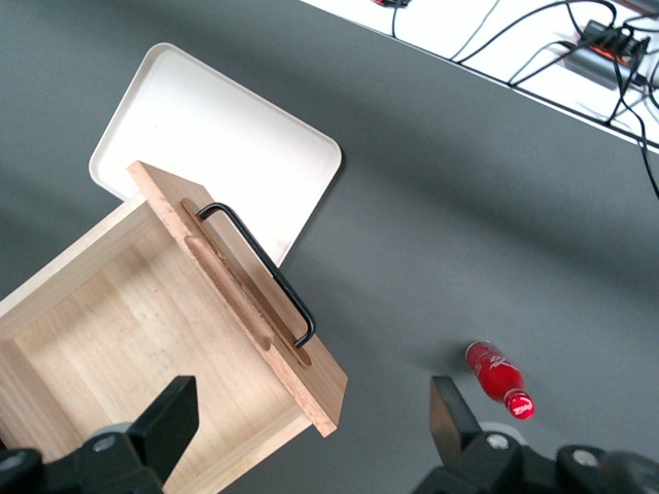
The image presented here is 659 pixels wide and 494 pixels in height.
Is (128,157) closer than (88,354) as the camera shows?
No

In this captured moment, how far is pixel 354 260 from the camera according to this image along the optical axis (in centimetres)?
64.4

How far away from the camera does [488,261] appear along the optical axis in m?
0.620

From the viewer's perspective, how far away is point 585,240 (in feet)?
1.977

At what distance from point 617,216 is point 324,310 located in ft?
1.551

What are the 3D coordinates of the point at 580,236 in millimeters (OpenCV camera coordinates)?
(377, -17, 603)

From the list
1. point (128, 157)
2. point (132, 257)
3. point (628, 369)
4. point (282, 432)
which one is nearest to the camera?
point (282, 432)

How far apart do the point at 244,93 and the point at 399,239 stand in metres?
0.352

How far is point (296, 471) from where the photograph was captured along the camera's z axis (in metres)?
0.664

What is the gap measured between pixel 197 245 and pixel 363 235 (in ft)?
1.063

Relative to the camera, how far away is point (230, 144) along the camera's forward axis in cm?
66.1

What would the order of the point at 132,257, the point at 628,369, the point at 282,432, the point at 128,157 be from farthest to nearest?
the point at 128,157
the point at 628,369
the point at 132,257
the point at 282,432

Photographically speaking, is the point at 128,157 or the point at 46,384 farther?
the point at 128,157

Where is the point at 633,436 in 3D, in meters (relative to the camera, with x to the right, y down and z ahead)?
(0.457, 0.290, 0.601)

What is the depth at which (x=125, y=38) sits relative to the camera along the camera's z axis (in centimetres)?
68.1

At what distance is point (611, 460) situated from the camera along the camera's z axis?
0.087 metres

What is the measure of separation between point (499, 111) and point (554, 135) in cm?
9.0

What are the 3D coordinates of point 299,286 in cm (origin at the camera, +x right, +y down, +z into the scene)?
(-5.8, 6.5, 65.5)

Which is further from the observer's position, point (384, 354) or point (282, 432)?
point (384, 354)

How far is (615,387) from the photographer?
0.602 m

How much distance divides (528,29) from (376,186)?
0.336 meters

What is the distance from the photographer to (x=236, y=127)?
0.659 metres

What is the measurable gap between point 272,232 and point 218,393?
0.281 metres
